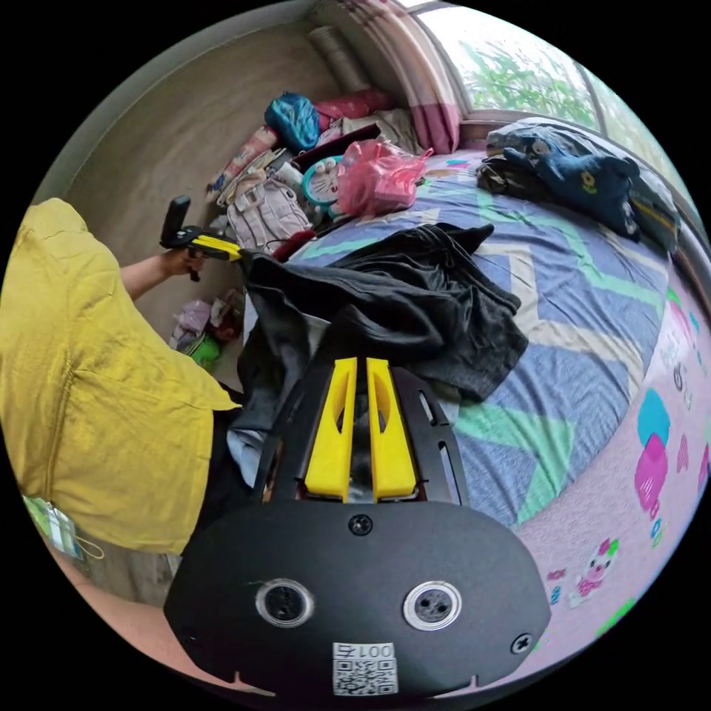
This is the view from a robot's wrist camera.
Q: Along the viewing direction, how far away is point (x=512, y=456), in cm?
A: 20.0
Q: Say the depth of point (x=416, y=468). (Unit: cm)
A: 6.4
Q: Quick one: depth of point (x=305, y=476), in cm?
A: 6.2
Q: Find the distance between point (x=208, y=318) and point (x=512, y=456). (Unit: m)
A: 2.490
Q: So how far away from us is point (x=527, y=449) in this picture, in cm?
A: 19.5
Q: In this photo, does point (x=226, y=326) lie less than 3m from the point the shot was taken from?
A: yes
